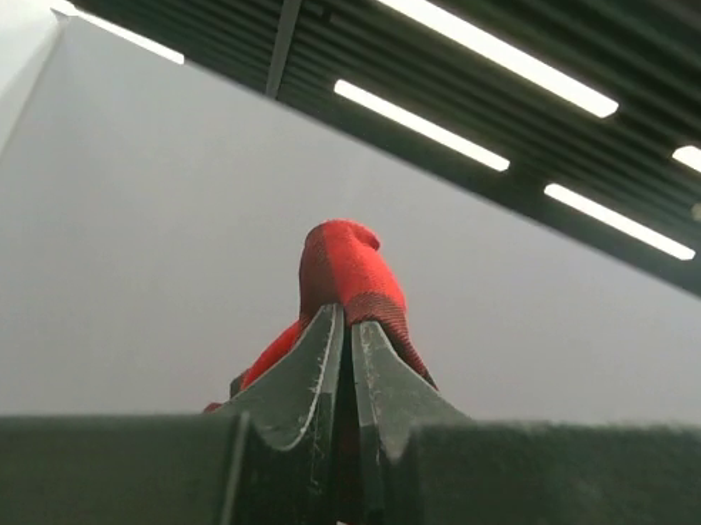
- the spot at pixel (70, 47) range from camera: 70 centimetres
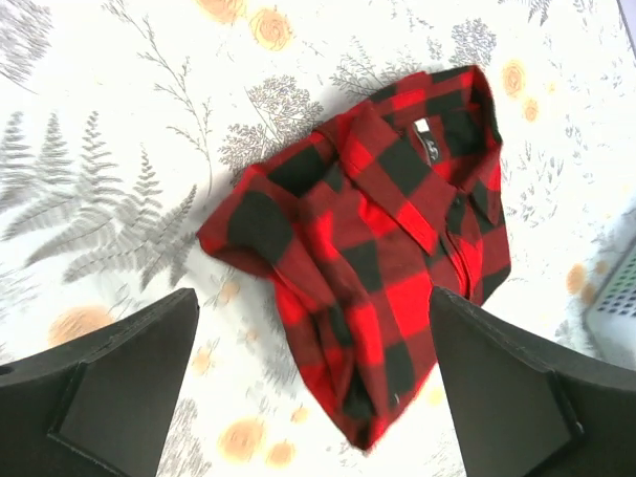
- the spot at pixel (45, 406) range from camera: 7 centimetres
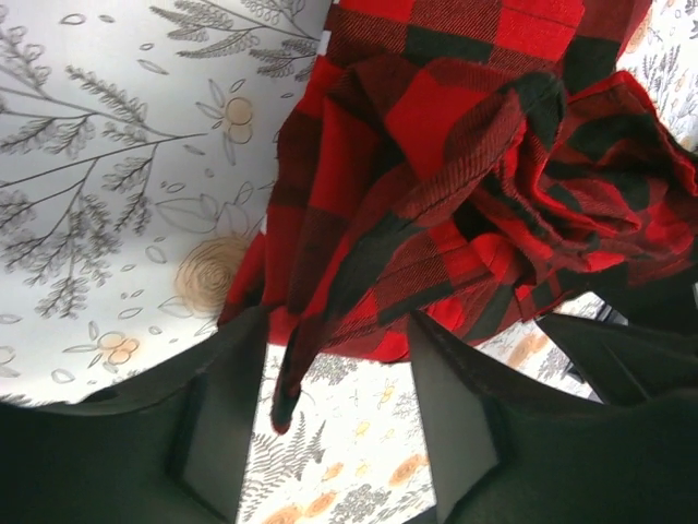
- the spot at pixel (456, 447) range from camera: 9 centimetres
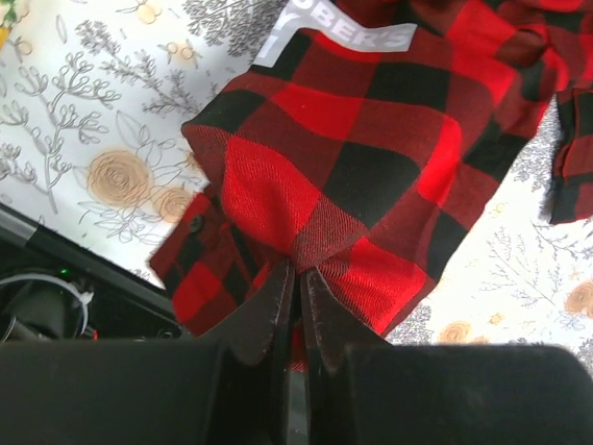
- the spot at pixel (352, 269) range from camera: 15 centimetres
